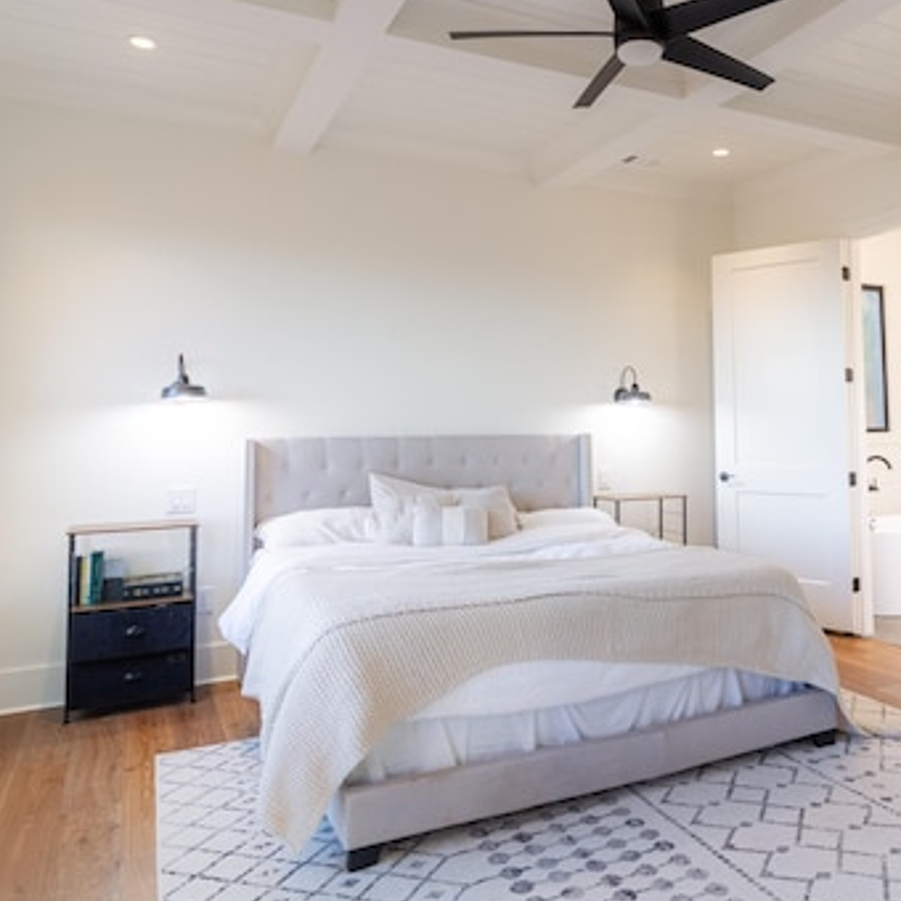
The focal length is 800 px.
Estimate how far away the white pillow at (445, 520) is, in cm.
395.5
